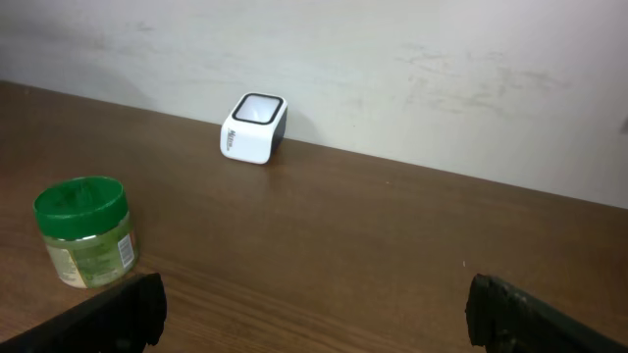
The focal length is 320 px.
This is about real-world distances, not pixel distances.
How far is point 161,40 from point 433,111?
55.3 cm

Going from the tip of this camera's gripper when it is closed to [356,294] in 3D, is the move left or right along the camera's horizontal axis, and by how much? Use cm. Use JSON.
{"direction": "right", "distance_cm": 4.6}

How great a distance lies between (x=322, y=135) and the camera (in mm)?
642

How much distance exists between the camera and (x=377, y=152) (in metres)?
0.626

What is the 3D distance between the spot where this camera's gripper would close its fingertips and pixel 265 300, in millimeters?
227

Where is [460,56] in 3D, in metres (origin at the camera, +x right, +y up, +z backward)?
(0.244, 0.195, -0.517)

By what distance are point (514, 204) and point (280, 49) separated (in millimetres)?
489

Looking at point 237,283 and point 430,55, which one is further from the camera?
point 430,55

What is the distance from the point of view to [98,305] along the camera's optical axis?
0.236ft

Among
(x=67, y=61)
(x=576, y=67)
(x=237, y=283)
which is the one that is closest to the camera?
(x=237, y=283)

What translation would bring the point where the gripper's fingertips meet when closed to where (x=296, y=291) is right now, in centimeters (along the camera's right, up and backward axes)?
(-1.4, -8.0, -22.0)

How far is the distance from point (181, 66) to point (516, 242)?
0.675m

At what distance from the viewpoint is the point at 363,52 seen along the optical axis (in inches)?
21.82

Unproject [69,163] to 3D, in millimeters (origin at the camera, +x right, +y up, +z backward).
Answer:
(-368, 19, -479)

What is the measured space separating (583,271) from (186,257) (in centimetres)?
47.5

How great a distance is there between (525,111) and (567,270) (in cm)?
26.6

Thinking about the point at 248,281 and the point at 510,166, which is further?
the point at 510,166

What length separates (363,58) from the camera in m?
0.559

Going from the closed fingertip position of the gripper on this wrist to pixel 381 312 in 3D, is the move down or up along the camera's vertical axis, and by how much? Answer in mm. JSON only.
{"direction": "down", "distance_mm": 96}

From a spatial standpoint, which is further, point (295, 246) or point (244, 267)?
point (295, 246)

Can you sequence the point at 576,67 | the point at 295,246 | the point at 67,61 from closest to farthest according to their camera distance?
the point at 295,246, the point at 576,67, the point at 67,61

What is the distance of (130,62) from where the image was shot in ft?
2.250

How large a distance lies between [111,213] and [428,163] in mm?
523

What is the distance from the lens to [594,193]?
0.554 m

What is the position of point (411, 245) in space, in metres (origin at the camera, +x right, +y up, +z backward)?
(0.126, -0.088, -0.399)

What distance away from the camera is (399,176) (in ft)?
1.854

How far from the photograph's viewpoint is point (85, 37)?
0.689m
